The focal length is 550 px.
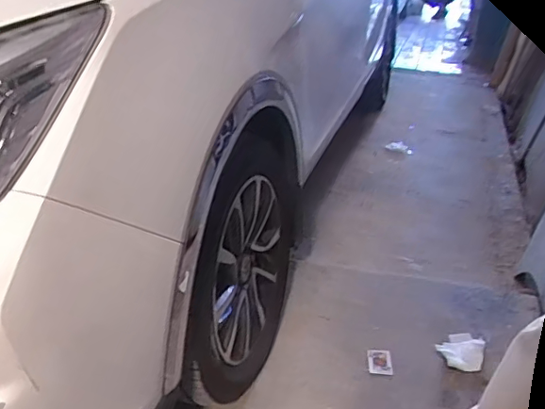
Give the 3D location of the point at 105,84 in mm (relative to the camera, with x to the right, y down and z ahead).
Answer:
(-401, -288, 1318)

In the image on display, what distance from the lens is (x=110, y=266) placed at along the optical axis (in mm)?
716

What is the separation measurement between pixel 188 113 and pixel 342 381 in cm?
83.0

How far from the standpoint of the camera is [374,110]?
2095 millimetres

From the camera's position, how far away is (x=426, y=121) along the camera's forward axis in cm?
167.3

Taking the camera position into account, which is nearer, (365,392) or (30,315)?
(30,315)

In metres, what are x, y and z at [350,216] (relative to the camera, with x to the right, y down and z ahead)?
(0.230, 0.035, 1.630)

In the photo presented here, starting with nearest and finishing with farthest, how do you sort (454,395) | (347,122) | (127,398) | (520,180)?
1. (127,398)
2. (454,395)
3. (520,180)
4. (347,122)

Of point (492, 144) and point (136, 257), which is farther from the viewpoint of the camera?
point (492, 144)

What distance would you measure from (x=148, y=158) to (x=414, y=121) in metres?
0.833

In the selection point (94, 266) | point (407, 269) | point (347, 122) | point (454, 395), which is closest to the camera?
point (94, 266)

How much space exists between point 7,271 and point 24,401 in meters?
0.159

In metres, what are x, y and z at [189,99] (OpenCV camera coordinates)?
(-0.226, -0.285, 1.491)

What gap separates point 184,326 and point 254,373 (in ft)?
0.950

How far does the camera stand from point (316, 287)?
4.517 ft

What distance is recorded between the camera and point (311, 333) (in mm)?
1262

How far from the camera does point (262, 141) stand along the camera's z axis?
1208mm

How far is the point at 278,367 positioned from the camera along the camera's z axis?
3.940 feet

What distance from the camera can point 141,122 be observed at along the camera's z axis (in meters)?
1.545

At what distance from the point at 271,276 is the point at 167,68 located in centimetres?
54.3

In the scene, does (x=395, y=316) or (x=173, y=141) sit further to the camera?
(x=173, y=141)

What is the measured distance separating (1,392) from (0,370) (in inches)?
1.04

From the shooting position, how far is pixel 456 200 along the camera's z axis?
4.986 ft
